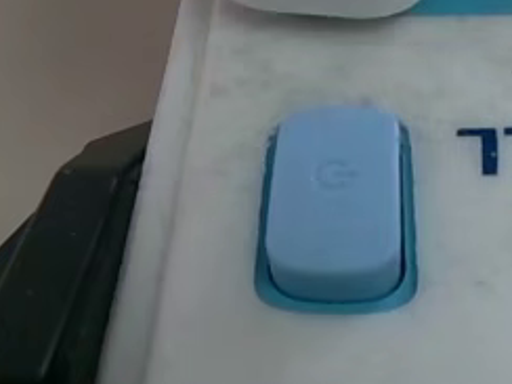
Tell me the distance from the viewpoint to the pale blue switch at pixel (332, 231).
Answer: That's 6.6 cm.
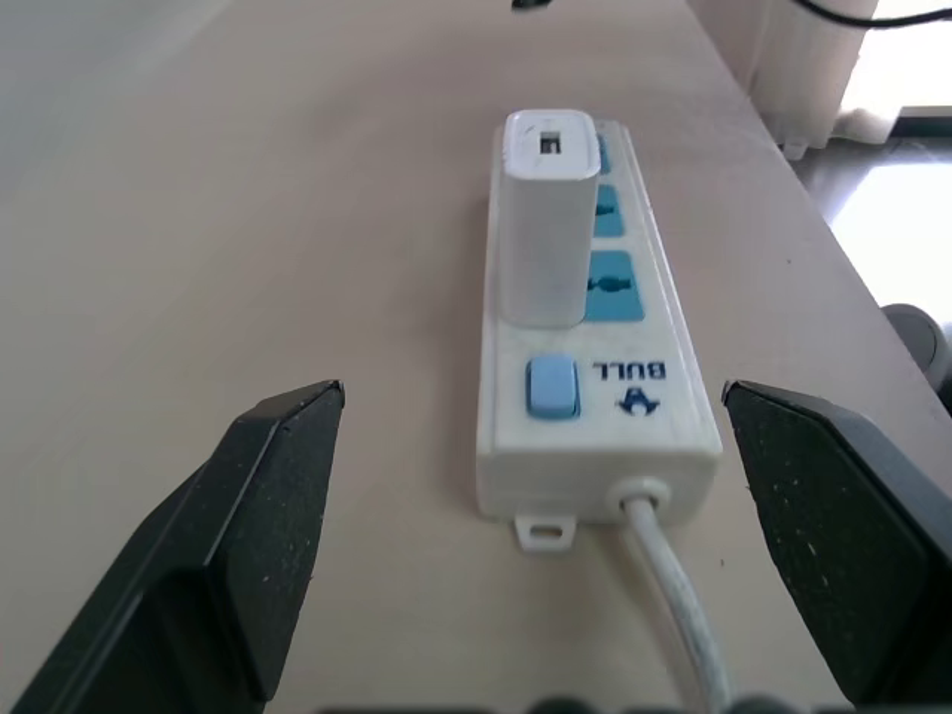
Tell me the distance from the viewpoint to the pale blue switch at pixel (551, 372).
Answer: That's 14.1 cm.
